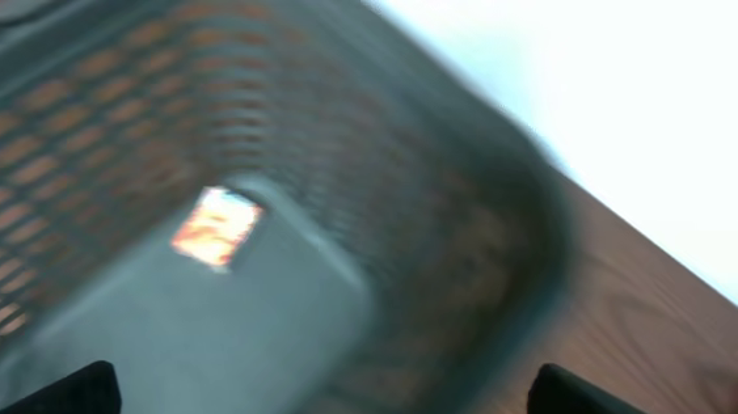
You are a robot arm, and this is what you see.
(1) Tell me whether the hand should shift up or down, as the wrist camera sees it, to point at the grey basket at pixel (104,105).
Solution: up
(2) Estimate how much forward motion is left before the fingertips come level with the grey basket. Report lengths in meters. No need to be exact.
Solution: 0.22 metres
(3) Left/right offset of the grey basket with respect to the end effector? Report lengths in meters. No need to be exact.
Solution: left: 0.15 metres
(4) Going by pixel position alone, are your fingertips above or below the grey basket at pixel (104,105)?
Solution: below
